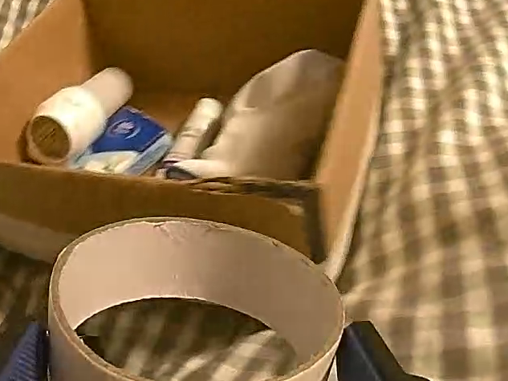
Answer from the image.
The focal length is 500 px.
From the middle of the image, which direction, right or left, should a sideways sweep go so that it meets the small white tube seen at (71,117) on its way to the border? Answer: left
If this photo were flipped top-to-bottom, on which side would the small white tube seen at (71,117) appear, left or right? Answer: left
